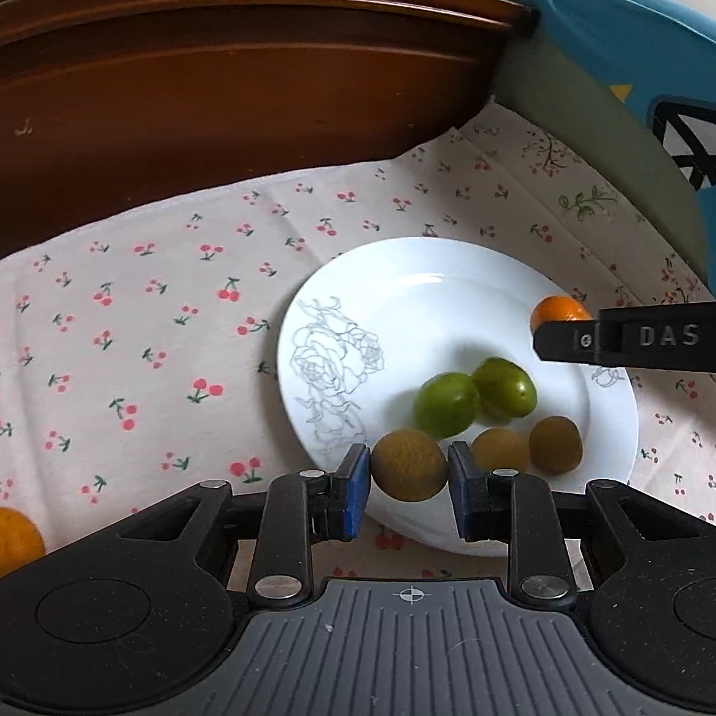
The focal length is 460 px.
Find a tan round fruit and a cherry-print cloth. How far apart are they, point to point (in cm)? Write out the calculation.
Tan round fruit: at (410, 469), depth: about 13.5 cm
Cherry-print cloth: at (101, 373), depth: about 19.1 cm
Difference across the image: about 15.8 cm
Depth difference = 19.1 - 13.5 = 5.6 cm
Distance = sqrt(difference across the image^2 + depth difference^2) = sqrt(15.8^2 + 5.6^2) = 16.8 cm
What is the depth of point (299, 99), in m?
0.30
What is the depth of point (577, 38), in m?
0.28
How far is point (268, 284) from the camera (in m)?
0.26
